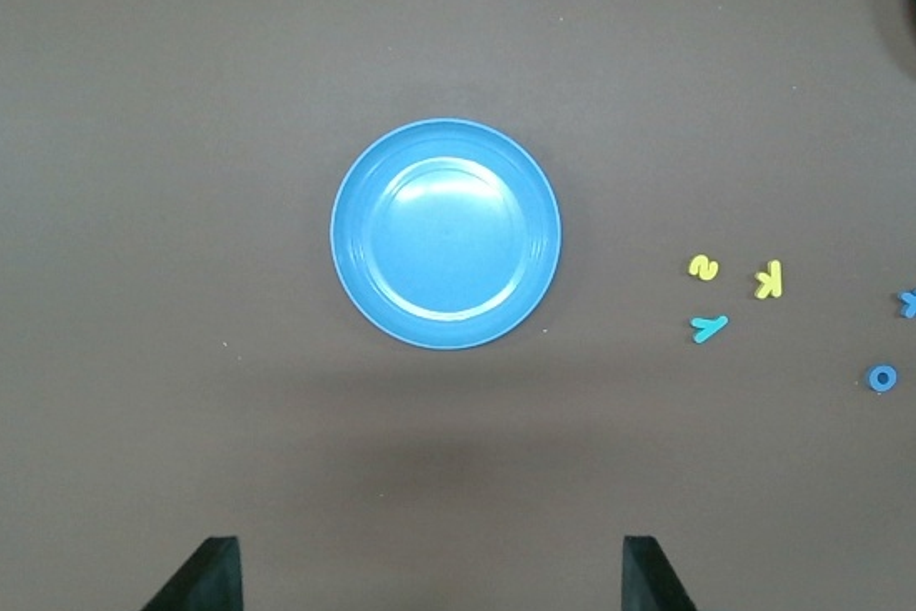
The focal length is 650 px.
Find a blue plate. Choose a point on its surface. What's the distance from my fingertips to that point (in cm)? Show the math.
Where the fingertips would meet: pixel (434, 551), depth: about 16.4 cm
Blue plate: pixel (445, 233), depth: about 56.7 cm
Forward = object depth - fingertip depth = 56.7 - 16.4 = 40.3 cm
Right of the fingertips: about -1.5 cm
Down from the fingertips: about -12.6 cm
Total distance = sqrt(forward^2 + right^2 + down^2) = sqrt(40.3^2 + (-1.5)^2 + (-12.6)^2) = 42.3 cm
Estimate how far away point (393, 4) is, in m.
0.55
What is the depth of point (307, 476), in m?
0.60
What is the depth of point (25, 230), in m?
0.57
